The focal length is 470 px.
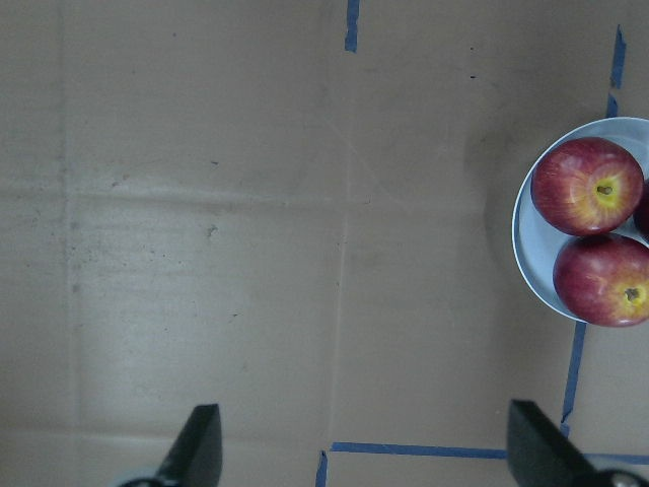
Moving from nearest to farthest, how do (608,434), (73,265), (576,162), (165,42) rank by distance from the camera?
(576,162), (165,42), (73,265), (608,434)

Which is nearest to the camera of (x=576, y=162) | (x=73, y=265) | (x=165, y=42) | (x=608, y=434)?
(x=576, y=162)

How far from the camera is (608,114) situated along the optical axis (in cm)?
41.4

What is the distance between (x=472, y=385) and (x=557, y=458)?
1.177ft

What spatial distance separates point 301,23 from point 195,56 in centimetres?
9.5

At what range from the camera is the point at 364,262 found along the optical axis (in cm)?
43.2

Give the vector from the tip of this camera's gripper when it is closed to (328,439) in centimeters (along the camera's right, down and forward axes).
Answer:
(-1.0, 13.2, 29.8)

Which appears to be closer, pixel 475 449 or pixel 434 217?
pixel 434 217

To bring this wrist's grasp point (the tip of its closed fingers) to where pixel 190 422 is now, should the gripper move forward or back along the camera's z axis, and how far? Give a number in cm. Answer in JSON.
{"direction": "back", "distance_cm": 2.8}

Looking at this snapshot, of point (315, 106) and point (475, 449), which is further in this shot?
point (475, 449)

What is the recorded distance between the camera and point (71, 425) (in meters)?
0.451

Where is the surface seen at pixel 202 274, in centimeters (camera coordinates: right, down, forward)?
(-11.3, 2.7, 43.2)

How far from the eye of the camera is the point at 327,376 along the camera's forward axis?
1.470 ft

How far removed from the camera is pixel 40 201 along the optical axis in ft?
1.380

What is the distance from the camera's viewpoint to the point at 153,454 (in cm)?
45.6

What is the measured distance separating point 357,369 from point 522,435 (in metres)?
0.322

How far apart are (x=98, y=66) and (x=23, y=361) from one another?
0.281 m

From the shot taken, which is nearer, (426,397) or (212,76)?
(212,76)

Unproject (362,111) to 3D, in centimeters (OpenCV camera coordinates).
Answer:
(3.2, -11.7, 41.2)

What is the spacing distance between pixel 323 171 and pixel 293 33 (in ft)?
0.391

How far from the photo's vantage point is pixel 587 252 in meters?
0.384

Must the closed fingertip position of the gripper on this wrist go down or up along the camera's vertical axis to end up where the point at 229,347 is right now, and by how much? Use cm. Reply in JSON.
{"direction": "down", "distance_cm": 3.8}

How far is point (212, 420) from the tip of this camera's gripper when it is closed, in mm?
51

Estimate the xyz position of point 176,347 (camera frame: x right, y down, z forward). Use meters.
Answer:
(-0.140, 0.096, 0.441)

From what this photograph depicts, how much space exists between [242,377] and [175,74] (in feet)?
0.922

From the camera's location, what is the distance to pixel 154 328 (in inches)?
17.26

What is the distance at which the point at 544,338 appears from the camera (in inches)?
17.56
